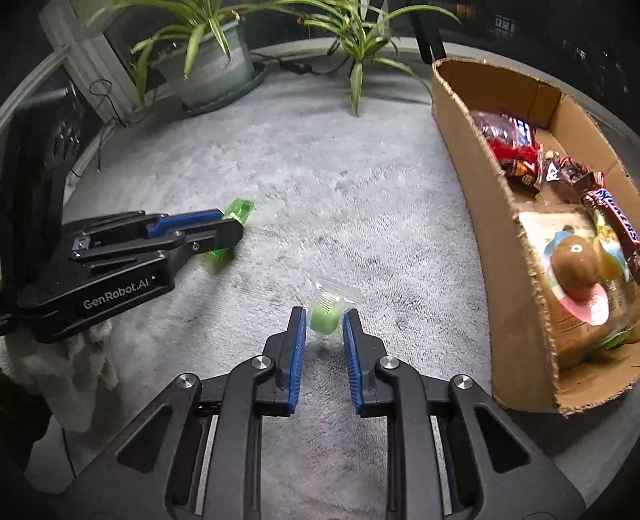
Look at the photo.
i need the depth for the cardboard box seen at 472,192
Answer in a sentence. The depth of the cardboard box seen at 472,192 is 13.4 centimeters.
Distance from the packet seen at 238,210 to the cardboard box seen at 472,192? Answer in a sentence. The 3D distance between the cardboard box seen at 472,192 and the packet seen at 238,210 comes to 16.2 centimeters.
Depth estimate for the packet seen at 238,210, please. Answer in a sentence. The packet seen at 238,210 is at a depth of 17.1 centimeters.
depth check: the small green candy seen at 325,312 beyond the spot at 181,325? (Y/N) N
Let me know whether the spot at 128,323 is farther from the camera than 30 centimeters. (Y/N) N
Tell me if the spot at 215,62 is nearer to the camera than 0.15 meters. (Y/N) N
